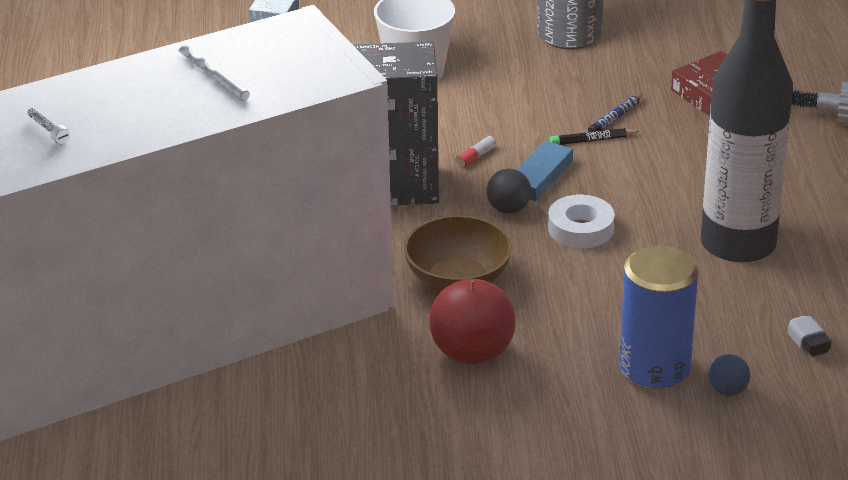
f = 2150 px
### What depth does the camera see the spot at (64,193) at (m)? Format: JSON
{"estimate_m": 1.82}

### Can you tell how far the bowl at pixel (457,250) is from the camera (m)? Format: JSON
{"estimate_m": 2.14}

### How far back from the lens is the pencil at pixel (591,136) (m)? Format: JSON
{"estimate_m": 2.30}

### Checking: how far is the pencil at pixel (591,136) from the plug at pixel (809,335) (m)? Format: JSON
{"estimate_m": 0.40}

